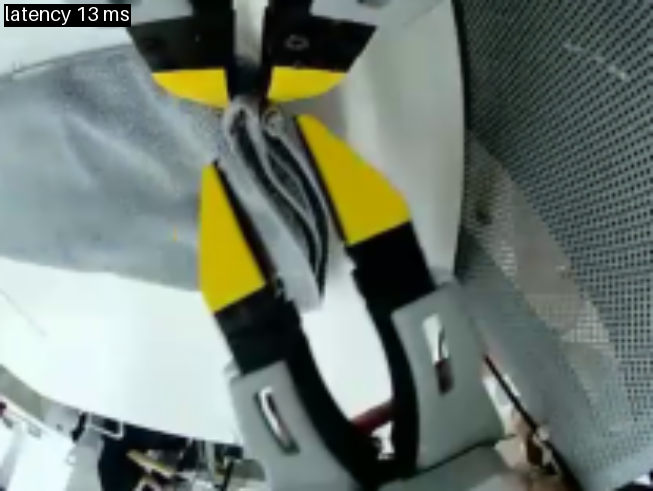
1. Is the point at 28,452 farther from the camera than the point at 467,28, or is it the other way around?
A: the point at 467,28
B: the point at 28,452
B
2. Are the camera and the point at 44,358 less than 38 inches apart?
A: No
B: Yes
B
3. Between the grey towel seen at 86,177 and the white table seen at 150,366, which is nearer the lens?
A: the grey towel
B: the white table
A
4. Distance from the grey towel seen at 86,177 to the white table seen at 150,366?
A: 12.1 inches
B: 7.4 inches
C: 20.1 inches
A
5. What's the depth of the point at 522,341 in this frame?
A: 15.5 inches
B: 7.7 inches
B
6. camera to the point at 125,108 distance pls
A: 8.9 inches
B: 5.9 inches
B
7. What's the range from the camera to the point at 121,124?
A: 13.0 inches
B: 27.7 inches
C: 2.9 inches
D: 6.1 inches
D
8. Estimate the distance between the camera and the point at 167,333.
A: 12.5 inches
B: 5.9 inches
A
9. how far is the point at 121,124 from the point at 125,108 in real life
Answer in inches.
0.4 inches
